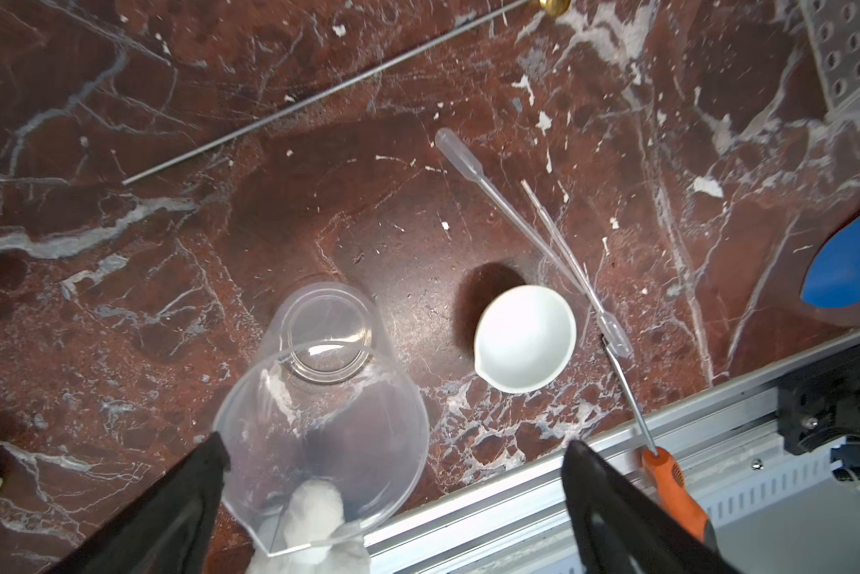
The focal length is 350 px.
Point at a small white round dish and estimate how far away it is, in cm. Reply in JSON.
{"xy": [525, 330], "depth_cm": 22.0}
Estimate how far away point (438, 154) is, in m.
0.203
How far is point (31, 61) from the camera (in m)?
0.162
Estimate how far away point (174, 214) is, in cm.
18.5
